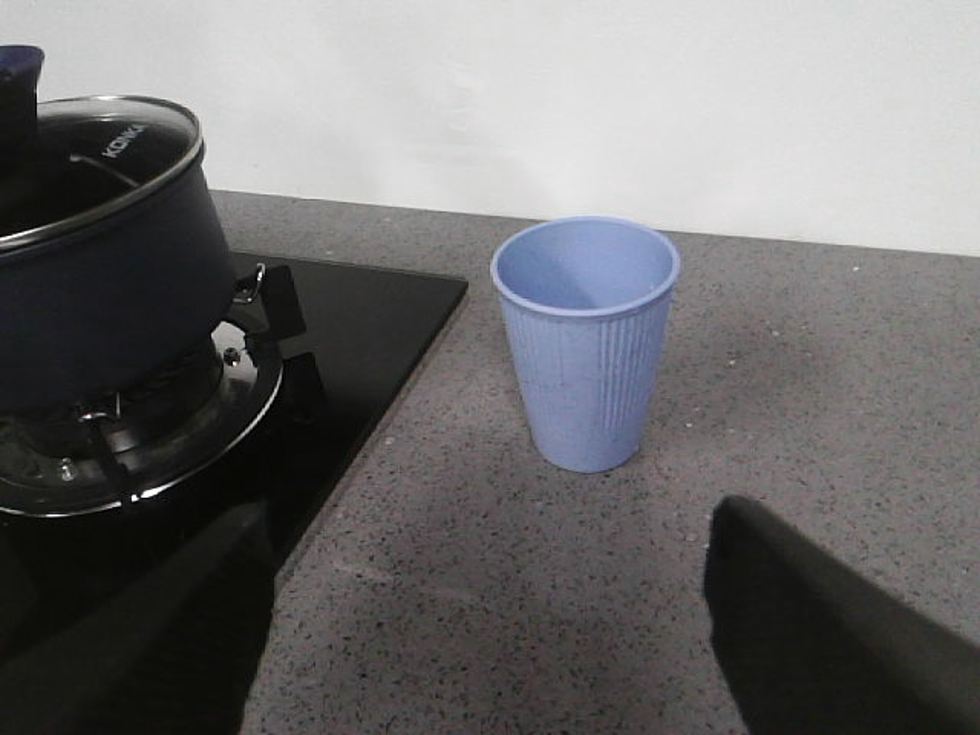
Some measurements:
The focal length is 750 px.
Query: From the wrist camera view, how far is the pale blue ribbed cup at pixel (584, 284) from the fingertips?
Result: 26.8 centimetres
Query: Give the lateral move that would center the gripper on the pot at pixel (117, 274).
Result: 16.0 centimetres to the left
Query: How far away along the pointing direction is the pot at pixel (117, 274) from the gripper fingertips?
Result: 21.9 centimetres
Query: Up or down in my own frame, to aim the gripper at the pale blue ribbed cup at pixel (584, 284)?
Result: down
